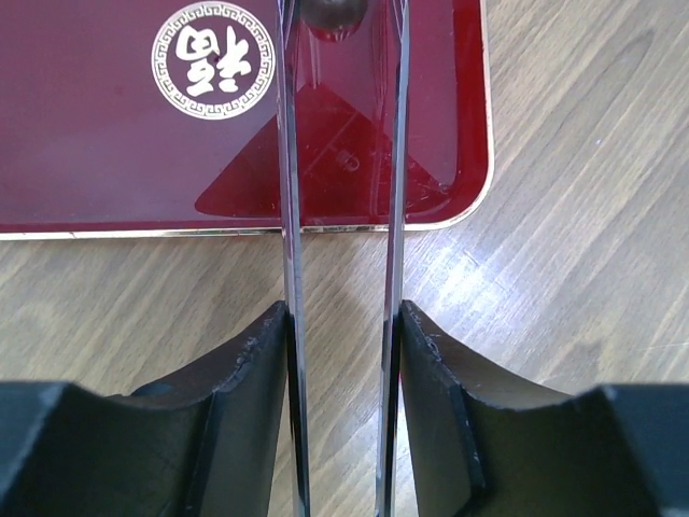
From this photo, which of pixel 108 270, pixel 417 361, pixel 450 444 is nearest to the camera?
pixel 450 444

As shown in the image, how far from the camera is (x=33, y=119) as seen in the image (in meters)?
0.19

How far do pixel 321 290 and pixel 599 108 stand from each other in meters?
0.16

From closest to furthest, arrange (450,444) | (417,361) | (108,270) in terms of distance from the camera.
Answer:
(450,444) → (417,361) → (108,270)

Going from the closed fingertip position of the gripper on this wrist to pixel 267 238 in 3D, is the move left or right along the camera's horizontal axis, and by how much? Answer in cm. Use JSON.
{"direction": "left", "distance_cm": 3.4}

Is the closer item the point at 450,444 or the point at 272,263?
the point at 450,444

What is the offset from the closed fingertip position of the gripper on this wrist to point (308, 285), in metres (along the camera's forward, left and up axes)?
(0.042, 0.015, 0.006)

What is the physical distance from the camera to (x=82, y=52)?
18.8 cm

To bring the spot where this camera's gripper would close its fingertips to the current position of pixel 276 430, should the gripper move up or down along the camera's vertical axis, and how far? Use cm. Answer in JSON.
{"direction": "down", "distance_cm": 3.1}

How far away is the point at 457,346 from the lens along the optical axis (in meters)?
0.10

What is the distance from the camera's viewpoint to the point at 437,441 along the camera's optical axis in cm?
8.6

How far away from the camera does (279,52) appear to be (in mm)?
192

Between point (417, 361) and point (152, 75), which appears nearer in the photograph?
point (417, 361)

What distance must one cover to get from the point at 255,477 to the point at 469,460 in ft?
0.18

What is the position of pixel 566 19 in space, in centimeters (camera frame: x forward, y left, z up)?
(20.5, -10.9, 11.9)

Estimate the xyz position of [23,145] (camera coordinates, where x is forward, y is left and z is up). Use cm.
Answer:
(18.5, 14.3, 5.1)

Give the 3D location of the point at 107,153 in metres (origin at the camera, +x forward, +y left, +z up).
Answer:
(0.187, 0.107, 0.048)

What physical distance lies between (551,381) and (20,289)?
0.801ft

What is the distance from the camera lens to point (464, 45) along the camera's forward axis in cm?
19.1

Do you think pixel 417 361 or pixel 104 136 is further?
pixel 104 136

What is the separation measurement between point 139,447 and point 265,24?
19.6 cm

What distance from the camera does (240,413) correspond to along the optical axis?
0.08 m

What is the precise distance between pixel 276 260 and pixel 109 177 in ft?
0.27

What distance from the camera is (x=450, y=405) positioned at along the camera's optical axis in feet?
0.24

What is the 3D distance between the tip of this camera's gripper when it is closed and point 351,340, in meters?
0.05

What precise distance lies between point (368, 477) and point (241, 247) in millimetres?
119

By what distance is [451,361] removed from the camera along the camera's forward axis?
92mm
